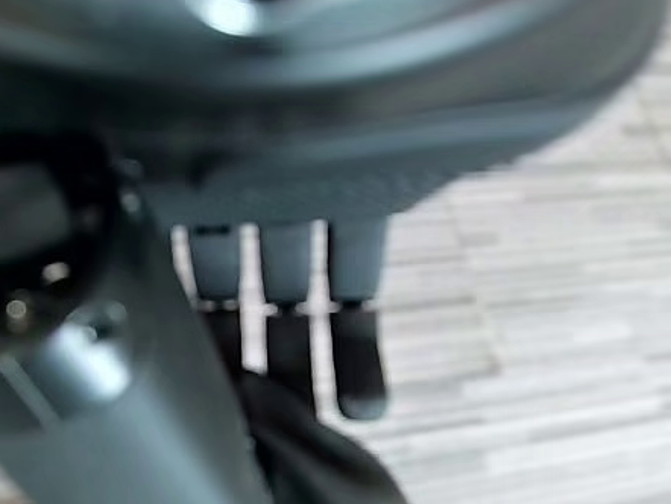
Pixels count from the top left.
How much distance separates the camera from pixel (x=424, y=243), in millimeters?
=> 737 mm
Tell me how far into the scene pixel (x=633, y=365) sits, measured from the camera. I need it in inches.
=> 29.6 in
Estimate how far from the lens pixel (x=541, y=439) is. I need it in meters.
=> 0.680 m
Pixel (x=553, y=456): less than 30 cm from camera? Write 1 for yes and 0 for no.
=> 0
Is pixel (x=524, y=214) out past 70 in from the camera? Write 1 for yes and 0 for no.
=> 0
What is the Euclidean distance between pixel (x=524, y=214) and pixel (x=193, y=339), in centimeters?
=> 80.3 cm
